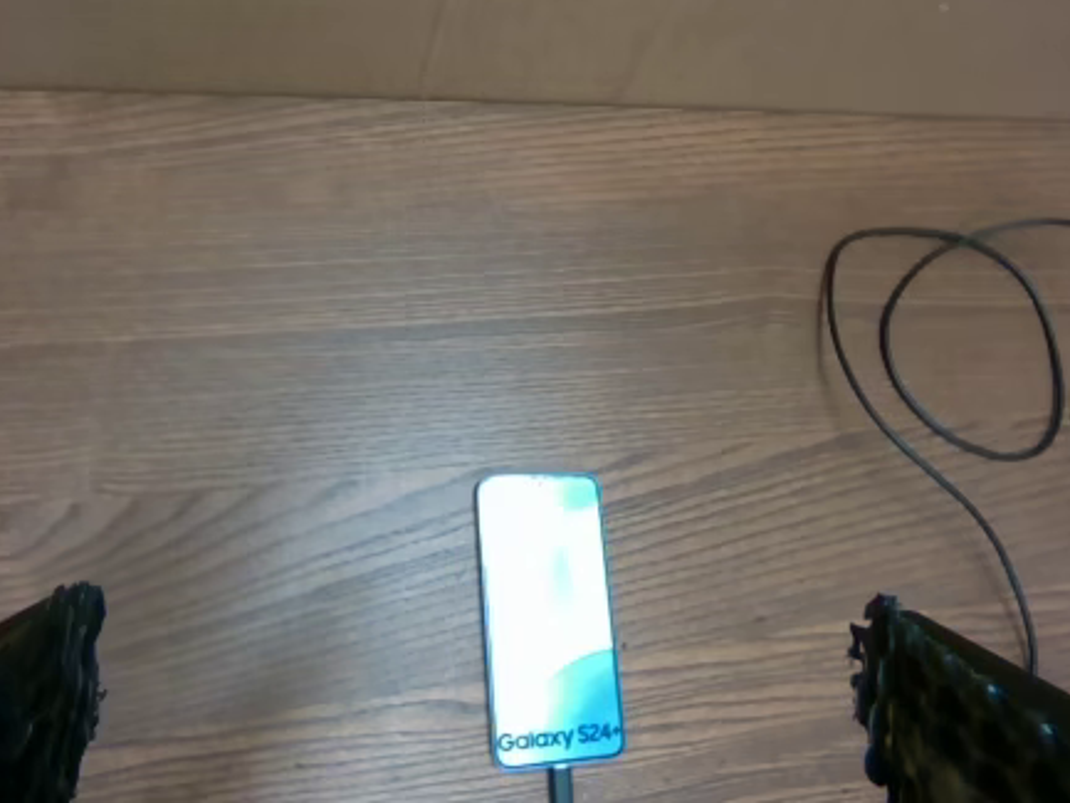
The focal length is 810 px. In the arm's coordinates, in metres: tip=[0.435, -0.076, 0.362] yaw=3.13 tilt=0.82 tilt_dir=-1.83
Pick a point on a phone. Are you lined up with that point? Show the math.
Phone: pixel (542, 534)
Where the gripper would land, going straight down: (309, 638)
Error right in the picture ≈ 0.128 m
Error up in the picture ≈ 0.058 m
Picture right, in the arm's axes = (cos(yaw), sin(yaw)) = (cos(3.13), sin(3.13)) = (-1.000, 0.012)
Picture up, in the arm's axes = (-sin(yaw), cos(yaw)) = (-0.012, -1.000)
Move = error right · picture right + error up · picture up = 0.128 · (-1.000, 0.012) + 0.058 · (-0.012, -1.000) = (-0.129, -0.056) m
New position = tip + move = (0.435, -0.076) + (-0.129, -0.056) = (0.306, -0.132) m
Distance to move = √((-0.129)² + (-0.056)²) = 0.141 m
Lined up (within 0.02 m)? 0.141 ≥ 0.02, so no
